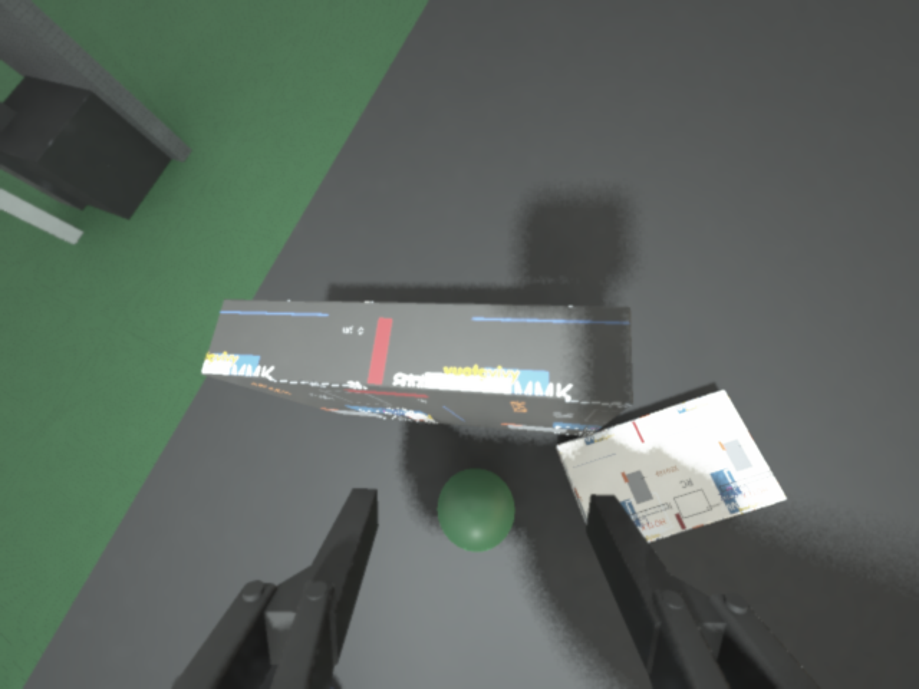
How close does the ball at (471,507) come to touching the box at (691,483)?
3 cm

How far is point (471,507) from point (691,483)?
11 cm

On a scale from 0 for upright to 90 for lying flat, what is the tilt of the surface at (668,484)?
90 deg

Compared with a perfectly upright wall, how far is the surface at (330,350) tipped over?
90 deg

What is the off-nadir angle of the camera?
21 deg

